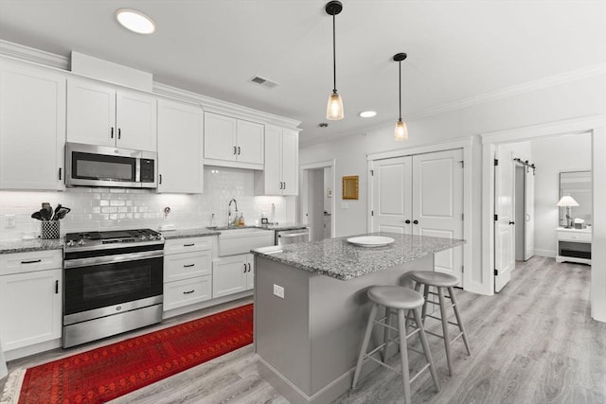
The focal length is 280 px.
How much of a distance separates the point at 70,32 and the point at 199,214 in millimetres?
2272

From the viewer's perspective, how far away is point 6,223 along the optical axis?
8.45ft

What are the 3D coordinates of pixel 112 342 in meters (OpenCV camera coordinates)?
(-1.75, 1.29, 2.54)

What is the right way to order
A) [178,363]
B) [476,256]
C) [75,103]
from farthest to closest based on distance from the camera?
[476,256]
[75,103]
[178,363]

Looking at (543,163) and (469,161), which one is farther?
(543,163)

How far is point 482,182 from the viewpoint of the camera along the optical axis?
3713 mm

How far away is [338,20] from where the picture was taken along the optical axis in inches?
84.0

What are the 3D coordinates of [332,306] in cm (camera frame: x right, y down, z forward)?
(20, 68, 182)

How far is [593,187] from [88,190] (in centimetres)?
536

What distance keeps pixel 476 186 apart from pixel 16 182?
5.03 metres

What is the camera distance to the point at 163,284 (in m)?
2.96

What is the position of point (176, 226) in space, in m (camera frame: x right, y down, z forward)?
(-1.66, 0.32, 3.63)

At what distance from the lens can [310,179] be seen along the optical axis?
6.71 metres

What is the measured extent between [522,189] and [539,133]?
2.98 meters

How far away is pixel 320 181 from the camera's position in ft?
22.5

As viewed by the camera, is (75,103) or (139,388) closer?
(139,388)

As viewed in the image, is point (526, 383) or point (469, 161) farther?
point (469, 161)

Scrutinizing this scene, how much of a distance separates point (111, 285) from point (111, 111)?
173 cm

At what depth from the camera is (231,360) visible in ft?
7.45

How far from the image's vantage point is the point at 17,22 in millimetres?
2125

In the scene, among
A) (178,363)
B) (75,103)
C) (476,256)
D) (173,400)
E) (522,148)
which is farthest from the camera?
(522,148)

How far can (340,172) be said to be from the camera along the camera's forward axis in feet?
18.4

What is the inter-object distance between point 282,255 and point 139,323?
77.5 inches
